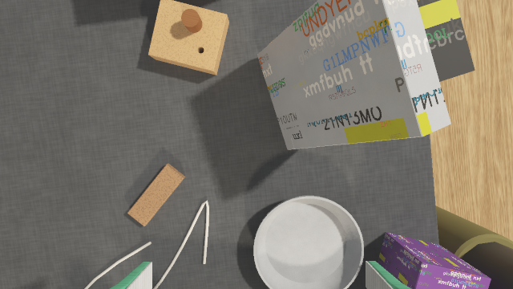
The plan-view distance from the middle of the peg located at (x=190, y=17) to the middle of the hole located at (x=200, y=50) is 1.1 inches.
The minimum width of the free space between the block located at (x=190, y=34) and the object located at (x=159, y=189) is 4.5 inches.
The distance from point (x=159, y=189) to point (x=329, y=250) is 8.4 inches.
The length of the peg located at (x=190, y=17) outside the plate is 0.7 inches.
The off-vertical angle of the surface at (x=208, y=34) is 90 degrees.
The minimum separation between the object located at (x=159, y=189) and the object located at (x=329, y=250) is 4.0 inches.
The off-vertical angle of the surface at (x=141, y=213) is 90 degrees.
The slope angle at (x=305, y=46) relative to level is 67 degrees.
